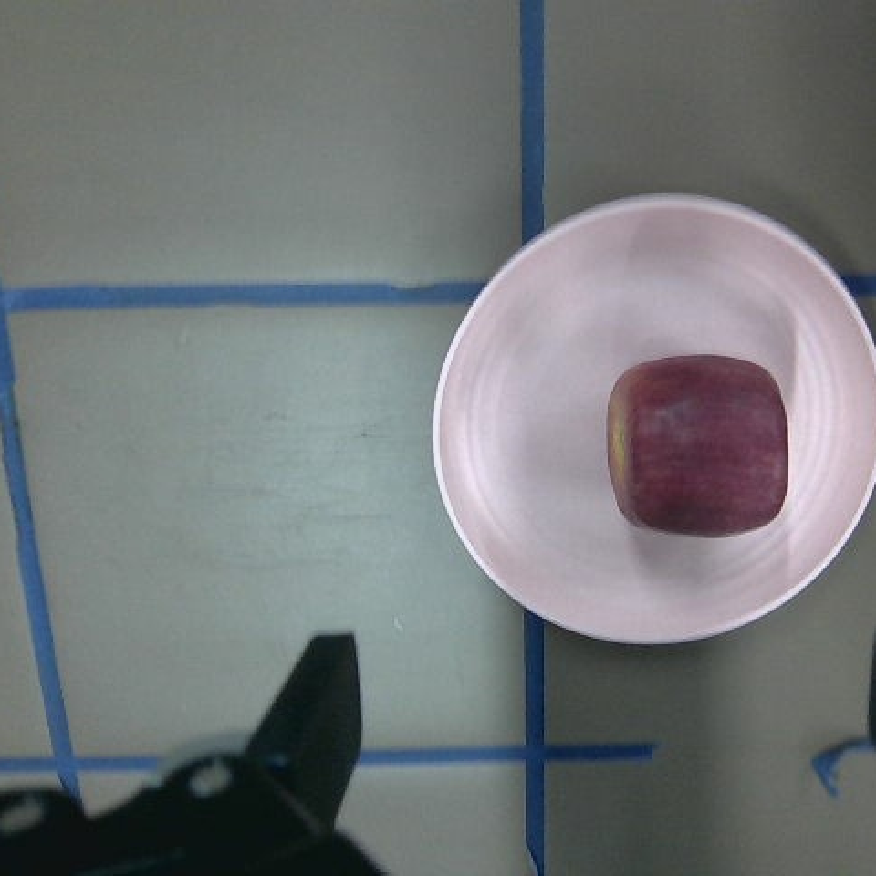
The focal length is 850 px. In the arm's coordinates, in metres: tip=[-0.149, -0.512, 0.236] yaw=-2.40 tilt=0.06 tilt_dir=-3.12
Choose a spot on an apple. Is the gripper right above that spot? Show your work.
Apple: pixel (696, 424)
Going straight down, the gripper lands at: (564, 394)
Gap right in the picture ≈ 0.047 m
Gap up in the picture ≈ 0.002 m
Picture right, in the arm's axes = (cos(yaw), sin(yaw)) = (cos(-2.40), sin(-2.40)) = (-0.737, -0.675)
Picture up, in the arm's axes = (-sin(yaw), cos(yaw)) = (0.675, -0.737)
Move = gap right × picture right + gap up × picture up = 0.047 × (-0.737, -0.675) + 0.002 × (0.675, -0.737) = (-0.033, -0.033) m
Goal = tip + move = (-0.149, -0.512) + (-0.033, -0.033) = (-0.182, -0.545) m
Distance to move = √((-0.033)² + (-0.033)²) = 0.047 m
Lined up (within 0.02 m)? 0.047 ≥ 0.02, so no
